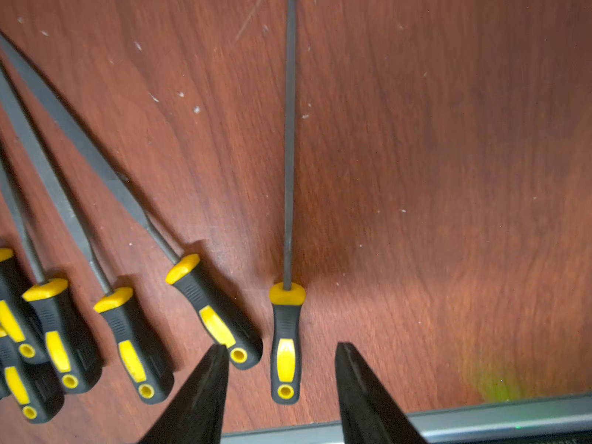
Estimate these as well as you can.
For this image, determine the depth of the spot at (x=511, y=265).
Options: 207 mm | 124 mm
124 mm
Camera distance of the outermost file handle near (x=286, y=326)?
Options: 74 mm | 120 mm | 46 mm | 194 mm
120 mm
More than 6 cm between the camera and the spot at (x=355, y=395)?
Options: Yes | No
Yes
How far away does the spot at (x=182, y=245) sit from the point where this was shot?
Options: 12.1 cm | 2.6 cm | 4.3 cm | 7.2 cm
12.1 cm
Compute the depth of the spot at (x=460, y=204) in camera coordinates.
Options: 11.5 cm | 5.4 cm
11.5 cm
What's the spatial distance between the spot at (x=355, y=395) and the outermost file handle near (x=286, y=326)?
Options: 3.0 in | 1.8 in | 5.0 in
1.8 in
